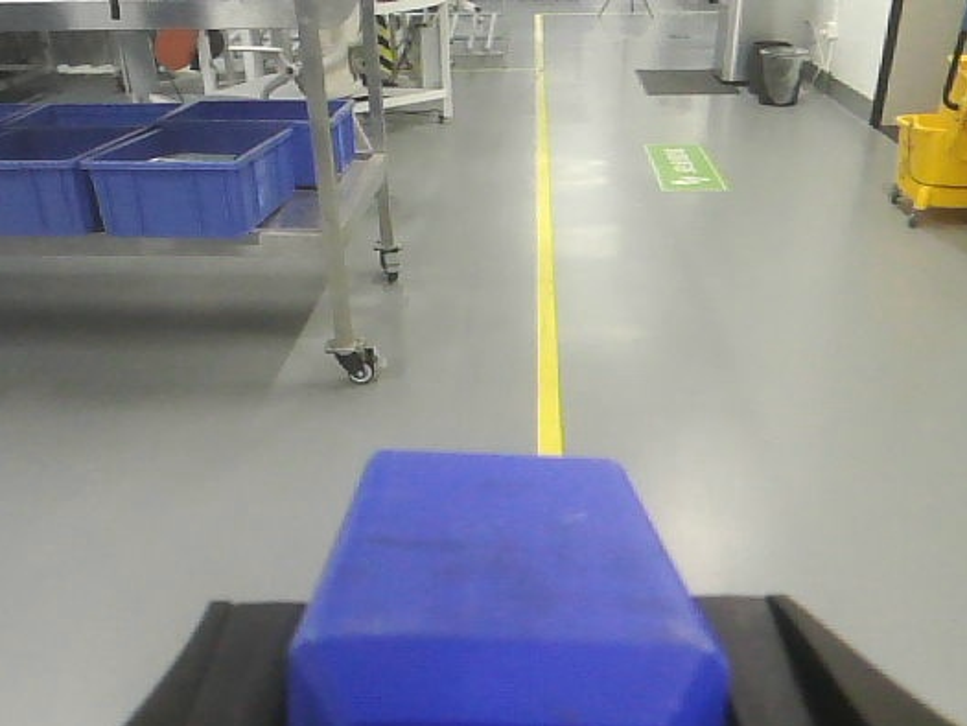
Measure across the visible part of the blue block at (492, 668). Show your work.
True size ≈ 4.0 cm
Edge pixels: (290, 668), (726, 668)
Size in the image = 726 − 290 = 436 px
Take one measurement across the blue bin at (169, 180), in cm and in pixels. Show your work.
True size ≈ 46.4 cm
Edge pixels: (93, 180), (291, 180)
Size in the image = 291 − 93 = 198 px
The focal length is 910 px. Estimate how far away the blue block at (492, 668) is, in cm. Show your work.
Distance from the camera = focal length × true size ÷ size in the image = 910 × 4.0 ÷ 436 = 8.3 cm
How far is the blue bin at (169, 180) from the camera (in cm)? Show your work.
Distance from the camera = focal length × true size ÷ size in the image = 910 × 46.4 ÷ 198 = 213.3 cm
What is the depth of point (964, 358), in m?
2.333
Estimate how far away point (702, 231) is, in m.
3.196
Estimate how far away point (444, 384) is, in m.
2.259
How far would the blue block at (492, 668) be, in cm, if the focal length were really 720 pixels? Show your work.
Distance from the camera = focal length × true size ÷ size in the image = 720 × 4.0 ÷ 436 = 6.6 cm
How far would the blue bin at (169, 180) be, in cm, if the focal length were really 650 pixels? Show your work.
Distance from the camera = focal length × true size ÷ size in the image = 650 × 46.4 ÷ 198 = 152.3 cm
